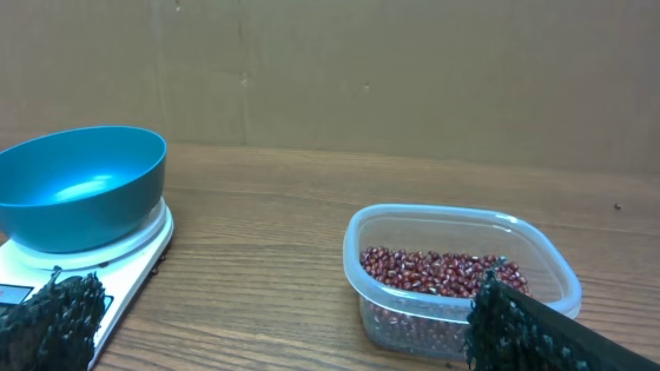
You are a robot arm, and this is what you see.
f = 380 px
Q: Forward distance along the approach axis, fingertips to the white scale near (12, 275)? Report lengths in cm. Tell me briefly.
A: 18.7 cm more.
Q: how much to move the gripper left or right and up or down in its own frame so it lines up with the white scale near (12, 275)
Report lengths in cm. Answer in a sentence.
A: Go 24.6 cm left and 16.2 cm down.
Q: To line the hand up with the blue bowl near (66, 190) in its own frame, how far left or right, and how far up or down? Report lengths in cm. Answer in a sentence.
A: It's 24.8 cm left and 13.5 cm down.
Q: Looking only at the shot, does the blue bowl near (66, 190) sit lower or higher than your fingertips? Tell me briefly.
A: In the shot, the blue bowl near (66, 190) appears higher than the fingertips.
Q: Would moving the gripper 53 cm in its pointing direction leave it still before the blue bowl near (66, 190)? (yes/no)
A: No.
